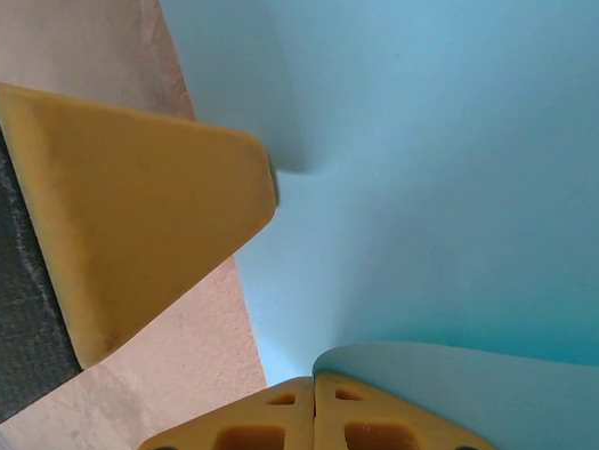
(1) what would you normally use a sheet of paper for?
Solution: Usually for writing, drawing or folding.
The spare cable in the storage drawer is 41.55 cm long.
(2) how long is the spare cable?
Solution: The spare cable is 41.55 cm long.
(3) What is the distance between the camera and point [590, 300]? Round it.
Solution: Approximately 6 centimetres.
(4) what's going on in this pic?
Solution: Yellow gripper fingers at the bottom are at the curled edge of a light-blue sheet on a mottled beige-grey surface, with a mustard-yellow tapered piece with a dark textured part on the left.
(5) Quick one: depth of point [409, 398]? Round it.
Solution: It's about 8 centimetres away.
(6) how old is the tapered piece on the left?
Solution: Can't tell from the photo.
